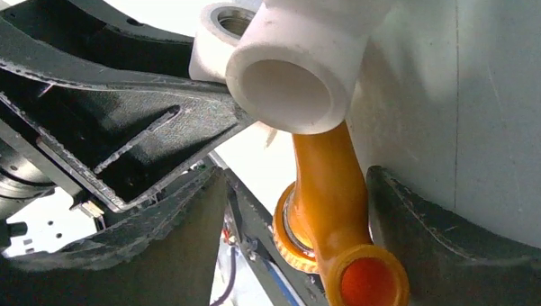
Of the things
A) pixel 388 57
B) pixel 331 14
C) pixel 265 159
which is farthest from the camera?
pixel 265 159

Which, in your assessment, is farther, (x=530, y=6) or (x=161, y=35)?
(x=161, y=35)

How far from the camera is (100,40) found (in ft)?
0.662

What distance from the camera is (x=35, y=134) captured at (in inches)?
7.06

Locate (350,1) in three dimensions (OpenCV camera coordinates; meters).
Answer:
(0.019, -0.036, 0.089)

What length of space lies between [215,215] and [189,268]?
0.097 feet

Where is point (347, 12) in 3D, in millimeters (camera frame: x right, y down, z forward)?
(19, -34, 92)

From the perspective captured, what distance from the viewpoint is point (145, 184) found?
0.611 ft

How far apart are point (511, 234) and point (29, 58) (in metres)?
0.179

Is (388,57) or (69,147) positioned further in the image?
(69,147)

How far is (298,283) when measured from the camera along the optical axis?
30.2cm

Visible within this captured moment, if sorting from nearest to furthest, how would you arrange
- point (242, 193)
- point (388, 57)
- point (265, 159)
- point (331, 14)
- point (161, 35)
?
1. point (331, 14)
2. point (388, 57)
3. point (161, 35)
4. point (265, 159)
5. point (242, 193)

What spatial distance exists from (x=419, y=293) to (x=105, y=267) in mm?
60

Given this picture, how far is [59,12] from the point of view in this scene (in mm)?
197

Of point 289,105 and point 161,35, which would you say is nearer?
point 289,105

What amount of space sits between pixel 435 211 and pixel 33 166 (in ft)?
0.644

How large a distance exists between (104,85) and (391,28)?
0.113 m

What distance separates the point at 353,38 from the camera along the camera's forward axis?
0.098 m

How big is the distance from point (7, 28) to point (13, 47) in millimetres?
11

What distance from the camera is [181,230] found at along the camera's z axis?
0.314ft

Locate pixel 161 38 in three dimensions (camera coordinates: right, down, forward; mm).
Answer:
(-55, -59, 198)

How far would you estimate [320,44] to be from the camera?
9.4cm

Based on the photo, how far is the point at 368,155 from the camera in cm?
15.1
